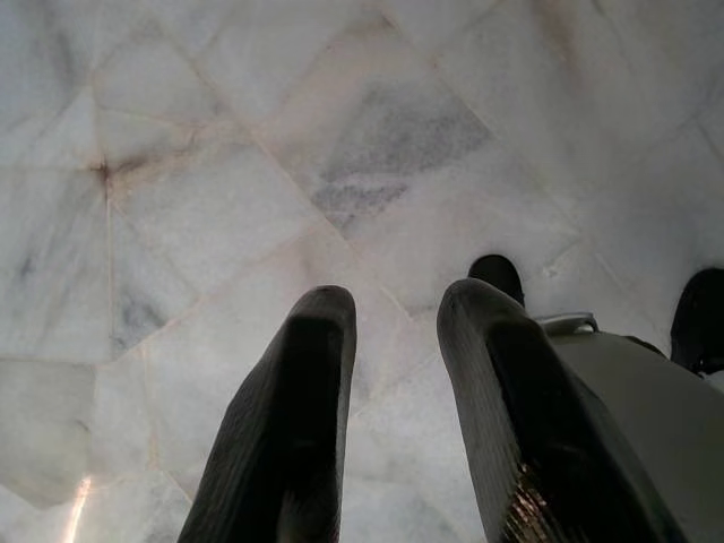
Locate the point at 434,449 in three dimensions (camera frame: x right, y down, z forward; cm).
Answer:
(10.2, 25.8, 66.9)

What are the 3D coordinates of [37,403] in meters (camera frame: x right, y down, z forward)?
(-0.573, 0.229, 0.801)

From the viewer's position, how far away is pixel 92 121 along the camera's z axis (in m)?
0.748

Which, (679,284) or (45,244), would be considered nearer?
(679,284)

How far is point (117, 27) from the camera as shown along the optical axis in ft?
2.399

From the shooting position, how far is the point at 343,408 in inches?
2.96

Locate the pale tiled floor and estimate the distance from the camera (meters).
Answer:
(284, 148), 0.685 meters

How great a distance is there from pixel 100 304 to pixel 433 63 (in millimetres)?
651

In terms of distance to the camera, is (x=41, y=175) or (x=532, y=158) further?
(x=41, y=175)

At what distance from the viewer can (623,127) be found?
0.603 meters

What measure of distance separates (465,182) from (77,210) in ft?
2.072

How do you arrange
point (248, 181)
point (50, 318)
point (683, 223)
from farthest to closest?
point (50, 318) > point (248, 181) > point (683, 223)

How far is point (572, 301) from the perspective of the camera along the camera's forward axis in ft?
2.055

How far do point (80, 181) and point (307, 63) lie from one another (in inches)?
16.72

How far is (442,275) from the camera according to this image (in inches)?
25.75

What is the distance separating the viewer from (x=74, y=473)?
79.6cm

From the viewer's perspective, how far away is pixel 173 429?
0.750 meters

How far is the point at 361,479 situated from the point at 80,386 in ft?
1.646
